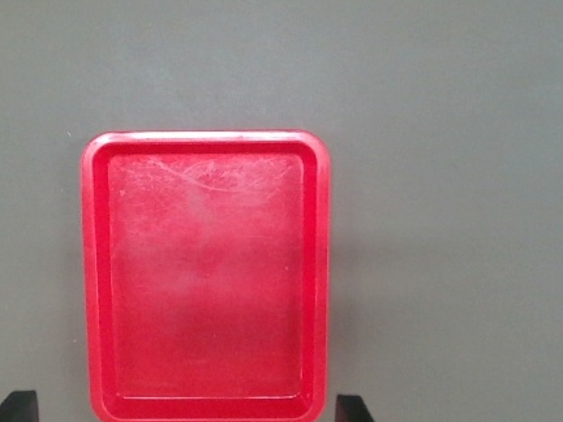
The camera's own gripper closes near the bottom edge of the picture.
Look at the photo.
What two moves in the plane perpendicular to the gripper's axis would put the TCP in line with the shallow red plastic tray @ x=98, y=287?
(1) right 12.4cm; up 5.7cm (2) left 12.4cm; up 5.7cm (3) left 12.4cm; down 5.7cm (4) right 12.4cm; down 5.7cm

(3) left 12.4cm; down 5.7cm

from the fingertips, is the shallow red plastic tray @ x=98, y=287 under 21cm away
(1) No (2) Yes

(1) No

